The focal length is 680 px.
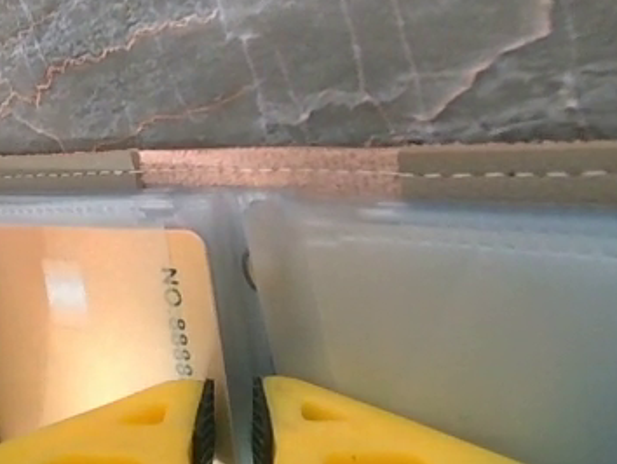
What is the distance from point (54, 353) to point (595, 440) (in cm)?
8.0

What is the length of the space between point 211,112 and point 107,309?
0.034 metres

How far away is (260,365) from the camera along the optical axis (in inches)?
3.71

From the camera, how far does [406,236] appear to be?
0.257ft

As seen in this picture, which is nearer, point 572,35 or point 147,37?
point 572,35

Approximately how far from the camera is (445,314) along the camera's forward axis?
7.8 cm

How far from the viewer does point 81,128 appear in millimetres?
107

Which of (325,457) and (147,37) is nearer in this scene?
(325,457)

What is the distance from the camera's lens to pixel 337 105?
84 mm

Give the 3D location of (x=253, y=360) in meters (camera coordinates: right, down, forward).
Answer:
(-0.008, 0.017, 0.095)

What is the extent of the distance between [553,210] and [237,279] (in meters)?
0.040

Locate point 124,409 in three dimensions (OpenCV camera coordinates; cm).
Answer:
(-2.2, 2.1, 8.1)

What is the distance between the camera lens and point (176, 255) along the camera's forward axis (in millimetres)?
92

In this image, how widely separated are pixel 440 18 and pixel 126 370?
6.8 cm

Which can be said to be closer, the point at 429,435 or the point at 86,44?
the point at 429,435

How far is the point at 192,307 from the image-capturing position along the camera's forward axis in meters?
0.093

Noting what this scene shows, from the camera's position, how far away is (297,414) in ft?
0.268

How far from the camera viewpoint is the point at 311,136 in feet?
0.285

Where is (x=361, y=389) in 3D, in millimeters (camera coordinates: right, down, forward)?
(6, 19, 86)

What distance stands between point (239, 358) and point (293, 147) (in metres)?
0.029

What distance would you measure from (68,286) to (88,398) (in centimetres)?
1.9
